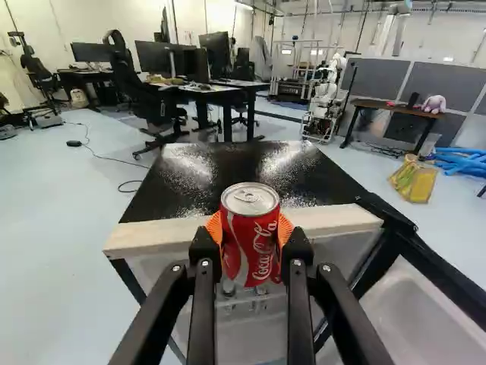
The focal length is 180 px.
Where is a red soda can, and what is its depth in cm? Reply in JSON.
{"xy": [250, 207], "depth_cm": 16.7}
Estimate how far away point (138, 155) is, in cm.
226.4
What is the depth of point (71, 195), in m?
1.58
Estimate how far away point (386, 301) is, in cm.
29.2
